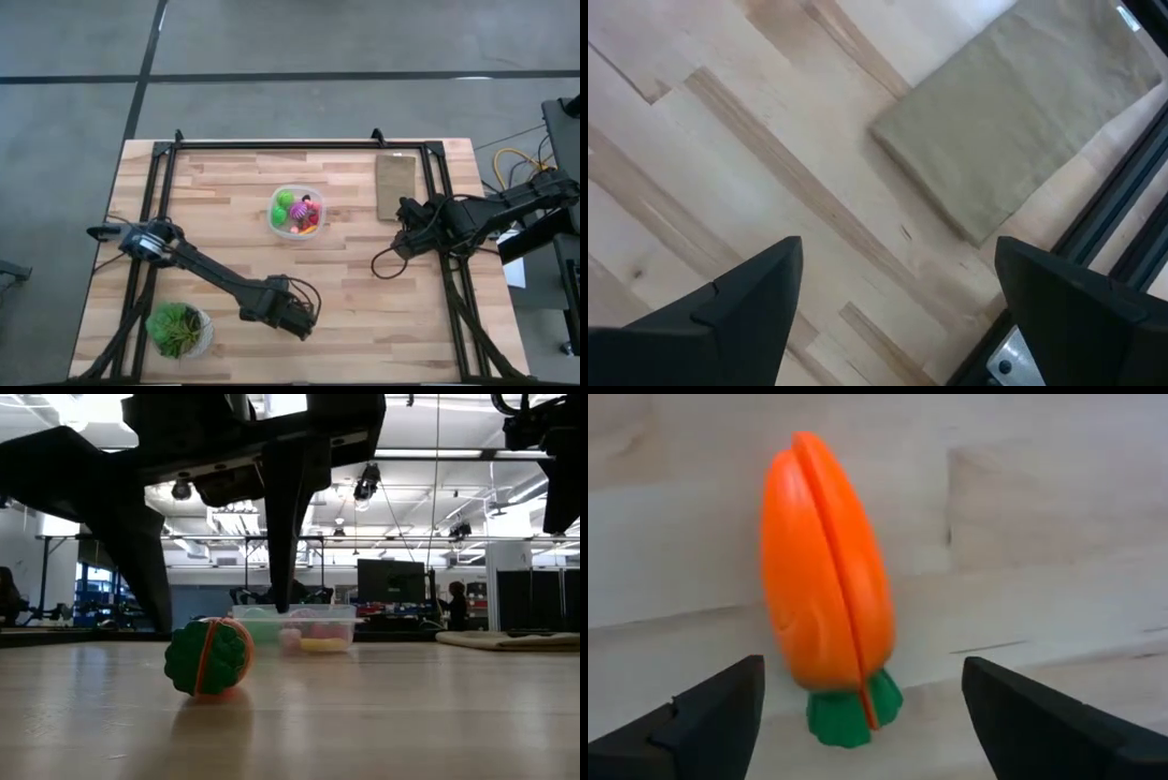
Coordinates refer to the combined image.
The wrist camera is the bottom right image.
The length of the orange toy carrot seen at [827, 578] is what? Measure in meters. Just the number.
=> 0.090
Teleop here, how wide is the orange toy carrot seen at [827, 578] so I can set the jaws? Measure in meters. Just the number.
=> 0.035
What distance is the orange toy carrot seen at [827, 578] from the camera at? Measure in meters. Just the number.
=> 0.098
